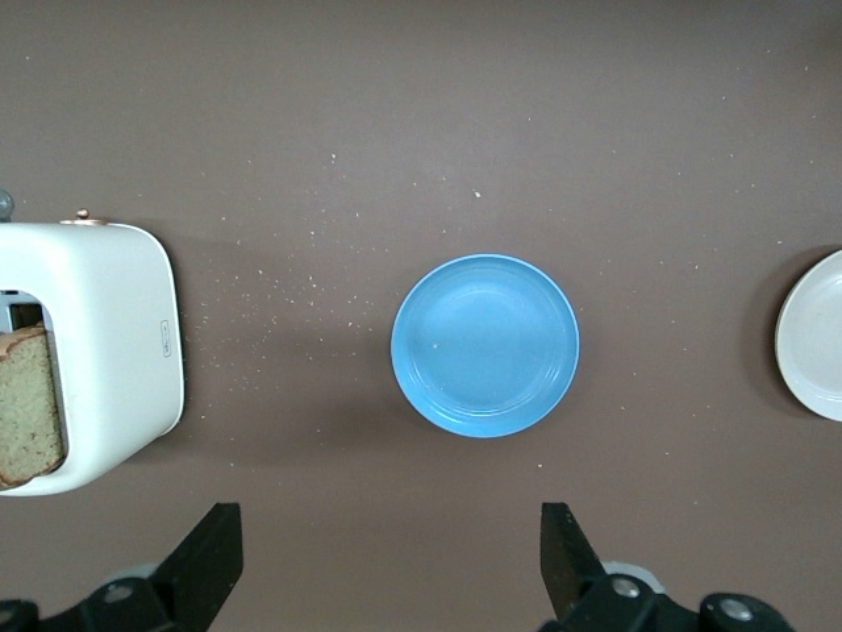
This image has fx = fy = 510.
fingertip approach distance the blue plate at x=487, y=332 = 39.2cm
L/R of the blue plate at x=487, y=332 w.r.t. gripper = Right
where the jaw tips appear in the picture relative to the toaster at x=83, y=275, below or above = Below
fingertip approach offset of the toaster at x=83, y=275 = 24.4cm
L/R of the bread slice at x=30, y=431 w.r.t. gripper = Left
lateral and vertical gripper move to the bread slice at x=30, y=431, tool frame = 28.5cm left, 3.8cm down
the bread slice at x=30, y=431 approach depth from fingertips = 21.1cm
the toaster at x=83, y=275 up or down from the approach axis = Up
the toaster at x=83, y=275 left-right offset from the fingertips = 26.2cm left
